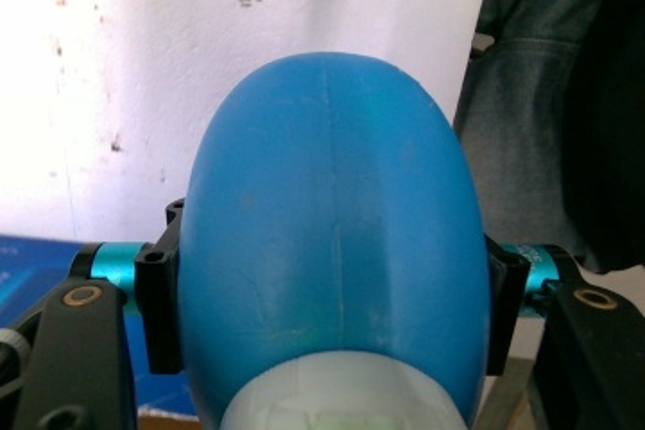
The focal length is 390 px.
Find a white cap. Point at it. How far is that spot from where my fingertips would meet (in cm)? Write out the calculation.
Where the fingertips would meet: at (313, 241), depth: about 11.4 cm
White cap: at (344, 389), depth: about 5.7 cm
Forward = object depth - fingertip depth = 5.7 - 11.4 = -5.7 cm
Right of the fingertips: about 0.0 cm
Down from the fingertips: about 1.8 cm
Straight-line distance = sqrt(forward^2 + right^2 + down^2) = sqrt((-5.7)^2 + 0.0^2 + 1.8^2) = 6.0 cm
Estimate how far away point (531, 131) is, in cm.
37.5
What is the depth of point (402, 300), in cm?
6.7
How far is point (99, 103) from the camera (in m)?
0.288
